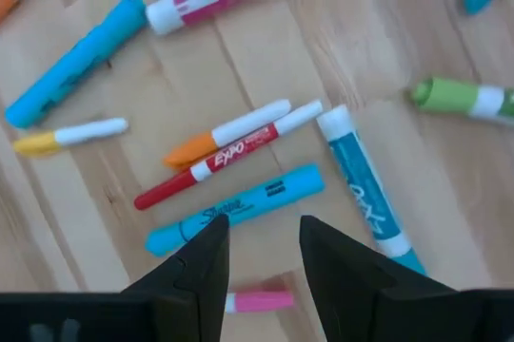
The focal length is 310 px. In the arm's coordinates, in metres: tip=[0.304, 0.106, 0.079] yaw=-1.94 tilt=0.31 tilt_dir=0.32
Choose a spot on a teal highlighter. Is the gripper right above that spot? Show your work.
Teal highlighter: at (298, 184)
Where the gripper would land: (278, 188)
Offset right in the image ≈ 0.012 m
Offset up in the image ≈ 0.002 m
Image right, in the arm's axes = (cos(yaw), sin(yaw)) = (cos(-1.94), sin(-1.94)) = (-0.361, -0.933)
Image up, in the arm's axes = (-sin(yaw), cos(yaw)) = (0.933, -0.361)
Move = offset right × image right + offset up × image up = 0.012 × (-0.361, -0.933) + 0.002 × (0.933, -0.361) = (-0.002, -0.012) m
Goal = tip + move = (0.304, 0.106) + (-0.002, -0.012) = (0.302, 0.094) m
Length of the move = √((-0.002)² + (-0.012)²) = 0.012 m
Lined up (within 0.02 m)? 0.012 < 0.02, so yes
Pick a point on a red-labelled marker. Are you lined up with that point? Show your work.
Red-labelled marker: at (244, 146)
Where the gripper would land: (278, 188)
Offset right in the image ≈ -0.021 m
Offset up in the image ≈ 0.024 m
Image right, in the arm's axes = (cos(yaw), sin(yaw)) = (cos(-1.94), sin(-1.94)) = (-0.361, -0.933)
Image up, in the arm's axes = (-sin(yaw), cos(yaw)) = (0.933, -0.361)
Move = offset right × image right + offset up × image up = -0.021 × (-0.361, -0.933) + 0.024 × (0.933, -0.361) = (0.030, 0.011) m
Goal = tip + move = (0.304, 0.106) + (0.030, 0.011) = (0.334, 0.117) m
Length of the move = √(0.030² + 0.011²) = 0.032 m
Lined up (within 0.02 m)? 0.032 ≥ 0.02, so no
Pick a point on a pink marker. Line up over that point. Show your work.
Pink marker: at (171, 14)
Where the gripper would land: (278, 188)
Offset right in the image ≈ -0.064 m
Offset up in the image ≈ 0.103 m
Image right, in the arm's axes = (cos(yaw), sin(yaw)) = (cos(-1.94), sin(-1.94)) = (-0.361, -0.933)
Image up, in the arm's axes = (-sin(yaw), cos(yaw)) = (0.933, -0.361)
Move = offset right × image right + offset up × image up = -0.064 × (-0.361, -0.933) + 0.103 × (0.933, -0.361) = (0.119, 0.023) m
Goal = tip + move = (0.304, 0.106) + (0.119, 0.023) = (0.423, 0.129) m
Length of the move = √(0.119² + 0.023²) = 0.121 m
Already lined up (within 0.02 m)? 0.121 ≥ 0.02, so no
